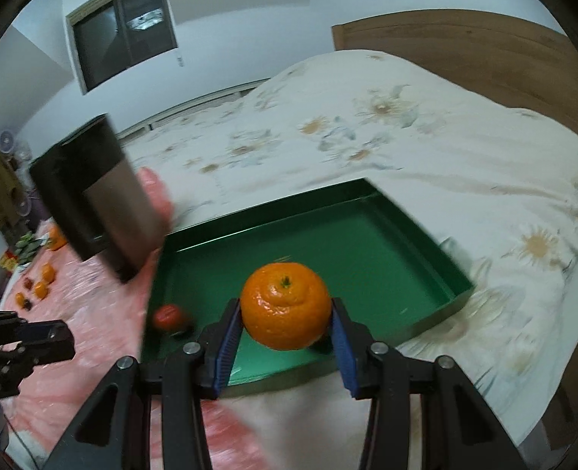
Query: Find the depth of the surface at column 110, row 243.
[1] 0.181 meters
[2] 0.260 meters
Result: [2]
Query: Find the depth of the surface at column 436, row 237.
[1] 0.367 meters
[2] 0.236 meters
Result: [2]
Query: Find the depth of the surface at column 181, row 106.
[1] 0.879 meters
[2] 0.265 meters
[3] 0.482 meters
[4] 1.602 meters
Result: [4]
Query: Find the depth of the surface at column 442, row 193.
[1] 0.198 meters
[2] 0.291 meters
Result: [2]
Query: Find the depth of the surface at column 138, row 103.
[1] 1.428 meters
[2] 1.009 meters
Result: [1]
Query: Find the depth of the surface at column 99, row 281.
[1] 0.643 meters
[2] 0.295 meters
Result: [2]
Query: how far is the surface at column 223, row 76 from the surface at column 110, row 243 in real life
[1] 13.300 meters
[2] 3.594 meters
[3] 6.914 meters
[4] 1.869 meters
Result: [4]
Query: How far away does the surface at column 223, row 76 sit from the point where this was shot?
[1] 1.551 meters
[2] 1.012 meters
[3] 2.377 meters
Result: [1]
